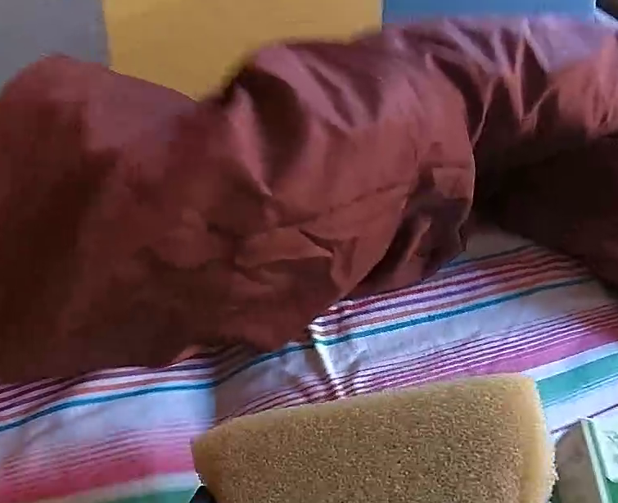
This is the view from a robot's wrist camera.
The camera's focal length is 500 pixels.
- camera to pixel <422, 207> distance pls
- 0.212m
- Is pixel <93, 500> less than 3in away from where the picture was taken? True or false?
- false
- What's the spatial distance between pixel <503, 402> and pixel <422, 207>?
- 0.126m
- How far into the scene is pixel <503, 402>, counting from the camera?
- 0.096m
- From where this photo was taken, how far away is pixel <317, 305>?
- 0.200m
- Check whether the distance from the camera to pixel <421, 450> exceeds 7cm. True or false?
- true
